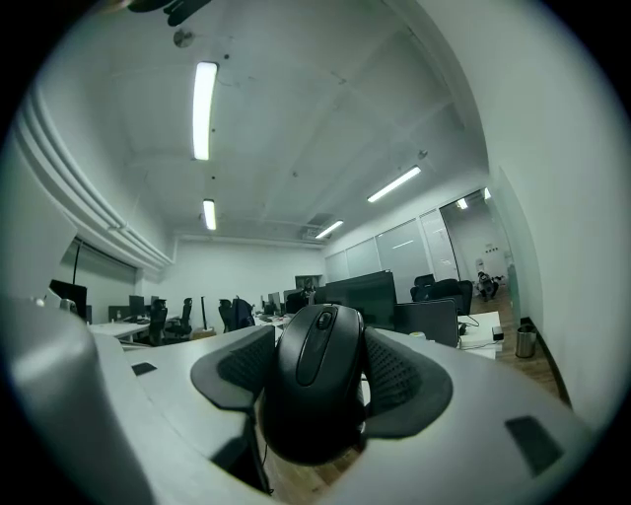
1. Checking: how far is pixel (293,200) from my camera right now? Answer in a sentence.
From where the picture was taken, pixel (293,200) is about 439.6 centimetres away.
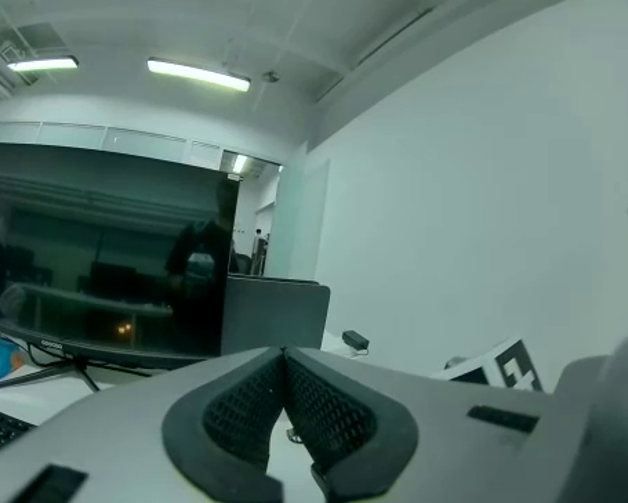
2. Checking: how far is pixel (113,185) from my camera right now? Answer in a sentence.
From where the picture was taken, pixel (113,185) is about 26.3 centimetres away.
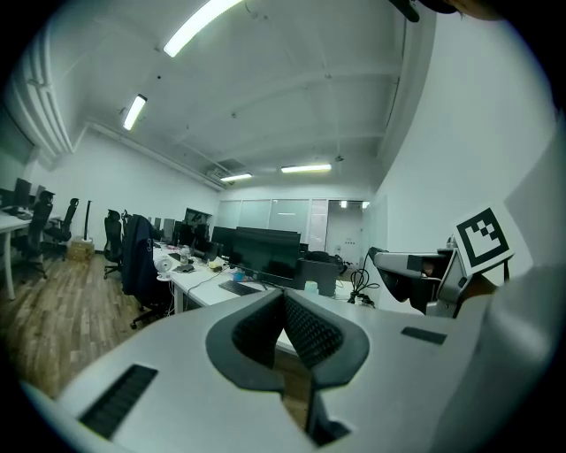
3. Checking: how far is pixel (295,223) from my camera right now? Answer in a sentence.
From where the picture was taken, pixel (295,223) is about 424.3 centimetres away.
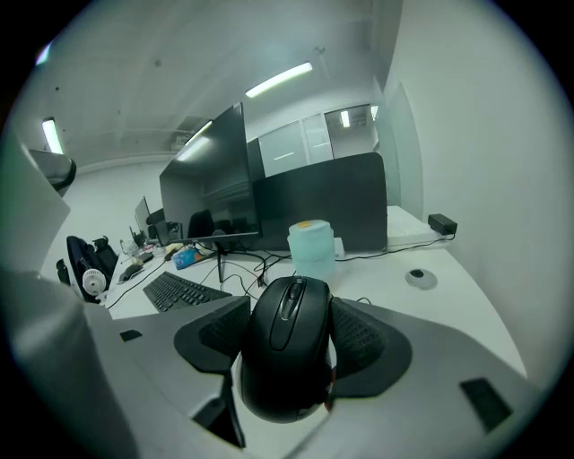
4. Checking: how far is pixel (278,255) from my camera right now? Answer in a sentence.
From where the picture was taken, pixel (278,255) is about 46.9 centimetres away.
